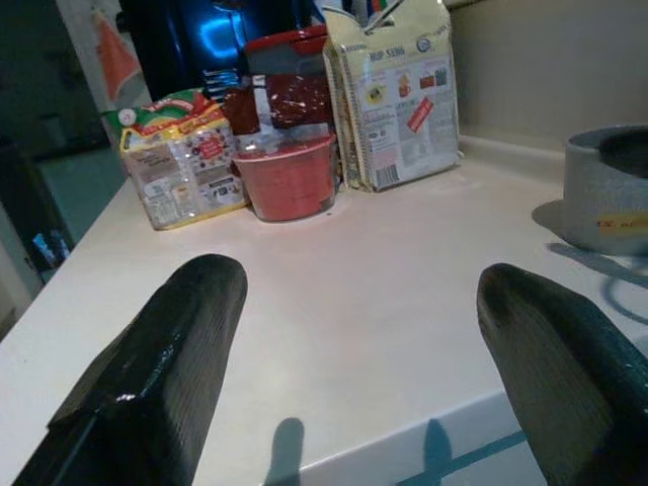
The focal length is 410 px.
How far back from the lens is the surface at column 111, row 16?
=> Looks like 148.6 cm.
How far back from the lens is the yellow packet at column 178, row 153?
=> Looks like 51.0 cm.
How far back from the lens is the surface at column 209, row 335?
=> Looks like 7.8 cm.
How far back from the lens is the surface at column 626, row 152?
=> Looks like 26.7 cm.
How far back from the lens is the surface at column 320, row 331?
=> Looks like 27.8 cm.
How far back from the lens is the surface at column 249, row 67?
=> Looks like 60.1 cm.
